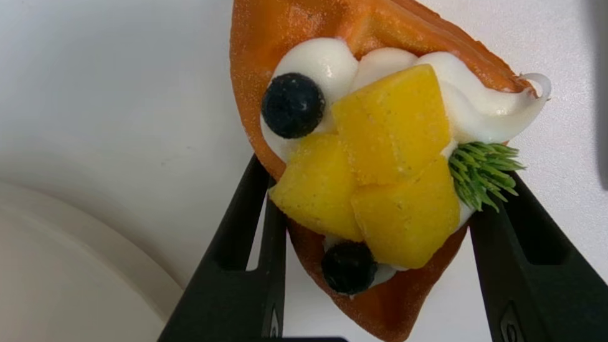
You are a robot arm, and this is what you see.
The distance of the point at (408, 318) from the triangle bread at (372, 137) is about 6.4 centimetres.
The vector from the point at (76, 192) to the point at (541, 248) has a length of 16.0 centimetres.
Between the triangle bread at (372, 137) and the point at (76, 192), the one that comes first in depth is the triangle bread at (372, 137).
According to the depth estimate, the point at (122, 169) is 15.7 centimetres from the camera.
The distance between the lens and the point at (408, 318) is 11.6 centimetres.
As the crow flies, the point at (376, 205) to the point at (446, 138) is 2.1 centimetres.
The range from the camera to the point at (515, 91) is 9.4 centimetres.
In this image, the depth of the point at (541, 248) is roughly 9.0 centimetres.
